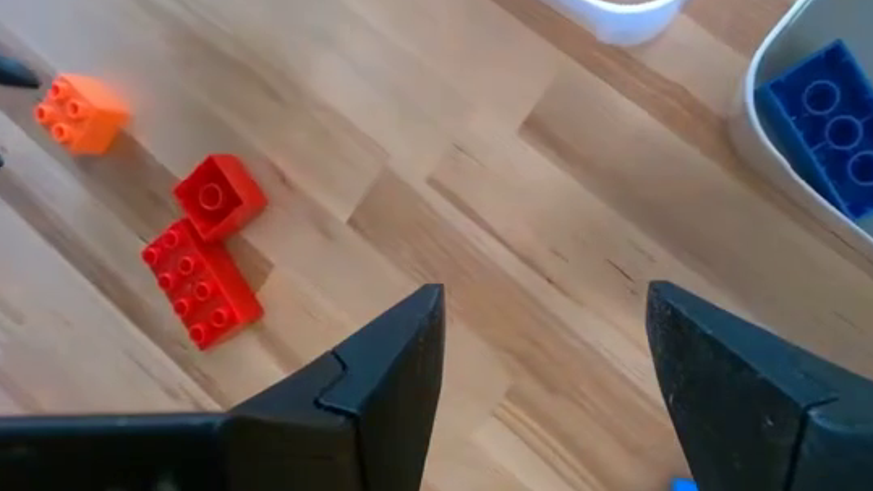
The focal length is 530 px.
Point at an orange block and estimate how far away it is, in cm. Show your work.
Position in the image: (80, 112)
Edge pixels: (61, 143), (102, 83)
Apparent span = sqrt((102 - 61)^2 + (143 - 83)^2) = 73 px
True span: about 4.1 cm
Distance = focal length * true span / apparent span = 530 * 4.1 / 73 = 29.8 cm
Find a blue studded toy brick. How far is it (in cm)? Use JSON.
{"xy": [851, 154], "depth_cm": 20.3}
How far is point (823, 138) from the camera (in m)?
0.205
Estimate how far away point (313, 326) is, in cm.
28.3
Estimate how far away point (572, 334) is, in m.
0.254
